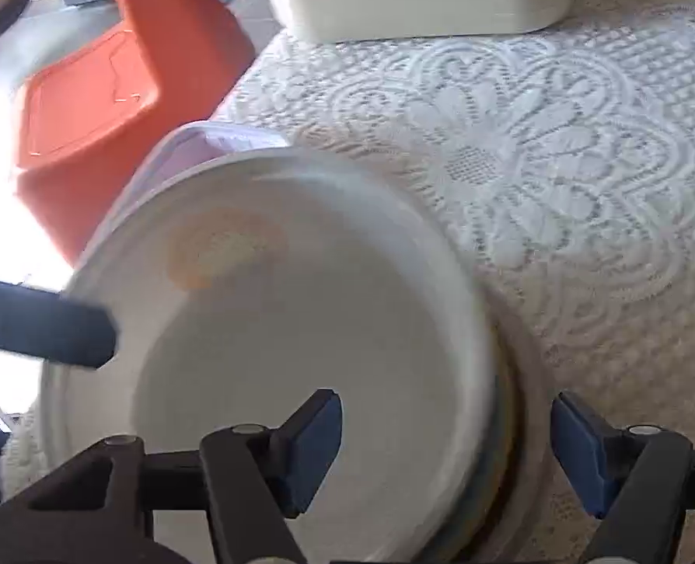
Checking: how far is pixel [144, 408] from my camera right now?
7.0 inches
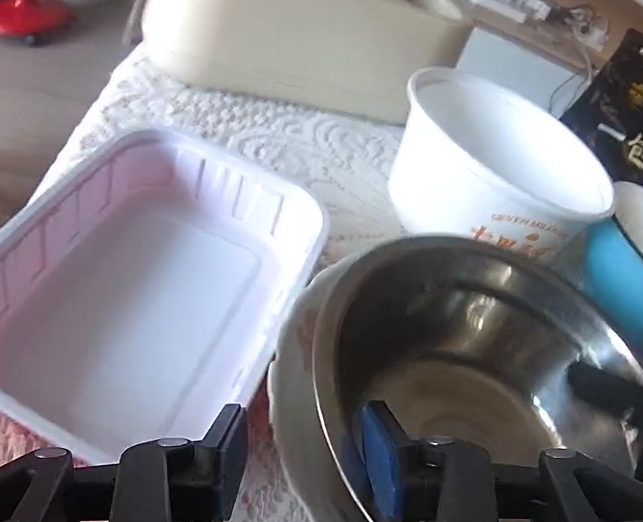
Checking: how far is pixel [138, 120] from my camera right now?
13.2 inches
